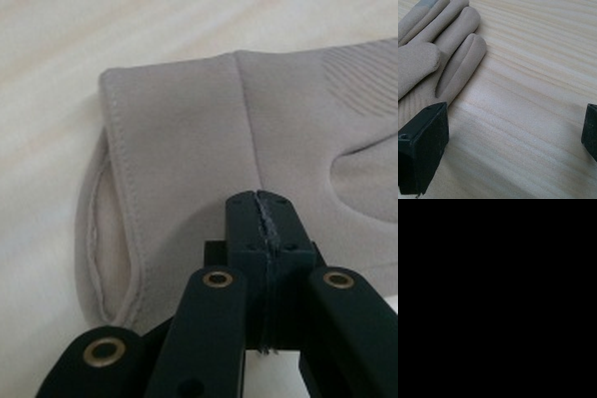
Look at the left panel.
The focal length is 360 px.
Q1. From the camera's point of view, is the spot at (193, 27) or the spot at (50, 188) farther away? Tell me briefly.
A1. The spot at (193, 27) sits farther back.

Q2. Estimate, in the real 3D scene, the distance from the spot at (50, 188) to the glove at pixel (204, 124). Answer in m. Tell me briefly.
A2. It comes to 0.06 m.

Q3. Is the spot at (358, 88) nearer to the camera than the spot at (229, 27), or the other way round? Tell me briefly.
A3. The spot at (358, 88) is nearer the lens.

